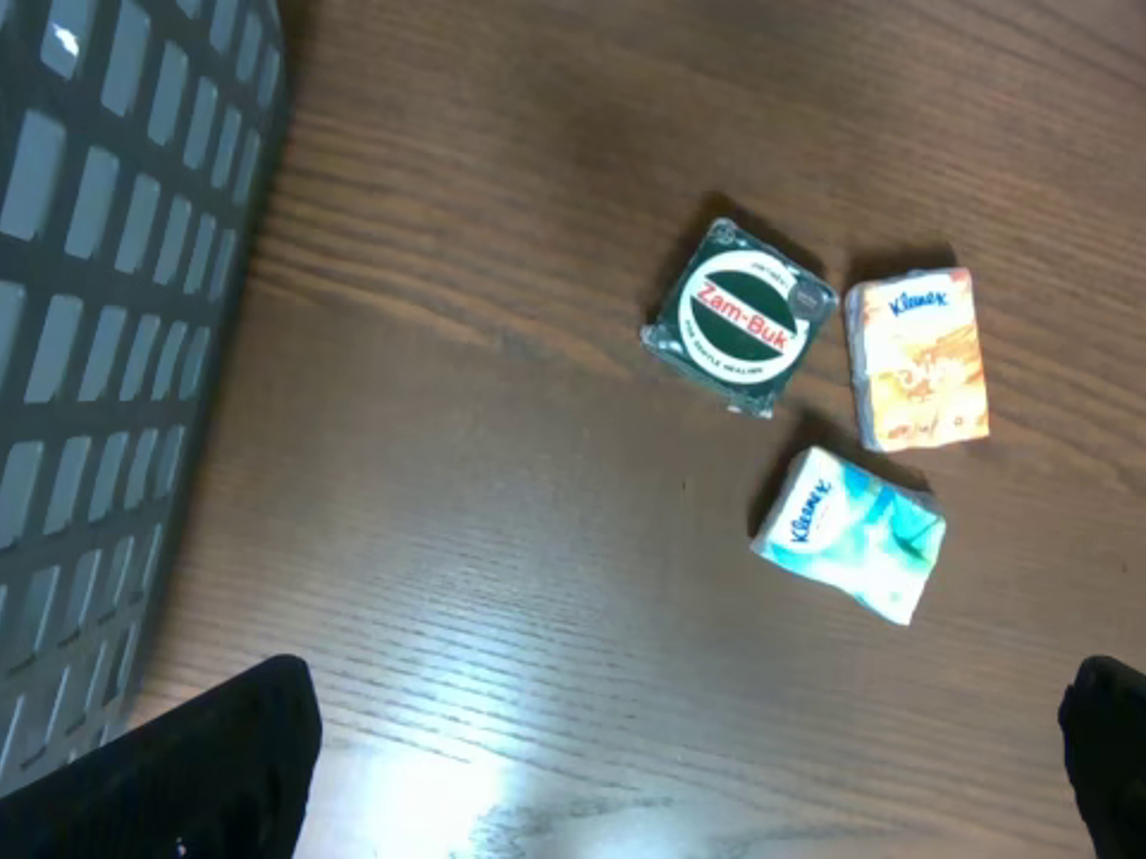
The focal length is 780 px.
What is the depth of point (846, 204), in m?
0.35
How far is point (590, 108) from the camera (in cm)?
33.8
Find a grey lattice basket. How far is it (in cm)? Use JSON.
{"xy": [101, 103], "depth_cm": 17.8}
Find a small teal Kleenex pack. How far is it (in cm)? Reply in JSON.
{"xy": [851, 533], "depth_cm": 32.2}
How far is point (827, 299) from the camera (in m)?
0.33
